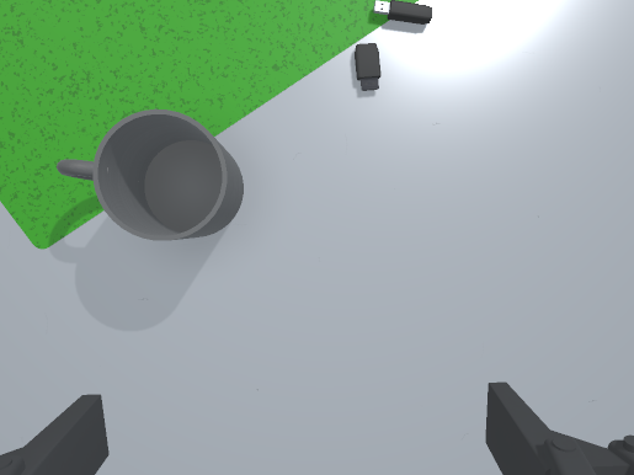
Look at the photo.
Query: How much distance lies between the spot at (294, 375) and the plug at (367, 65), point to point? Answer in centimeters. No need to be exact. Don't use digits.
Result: Twenty-six centimetres.
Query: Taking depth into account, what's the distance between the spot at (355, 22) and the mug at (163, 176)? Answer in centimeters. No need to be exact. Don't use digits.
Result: Twenty centimetres.
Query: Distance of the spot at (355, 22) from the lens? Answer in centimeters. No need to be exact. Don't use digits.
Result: Forty-two centimetres.
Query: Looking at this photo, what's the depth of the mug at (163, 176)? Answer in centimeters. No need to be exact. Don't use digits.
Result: Forty-one centimetres.
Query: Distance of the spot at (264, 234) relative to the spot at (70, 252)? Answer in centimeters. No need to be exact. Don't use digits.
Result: Fifteen centimetres.
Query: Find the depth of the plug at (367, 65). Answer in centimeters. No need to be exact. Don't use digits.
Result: Forty-one centimetres.
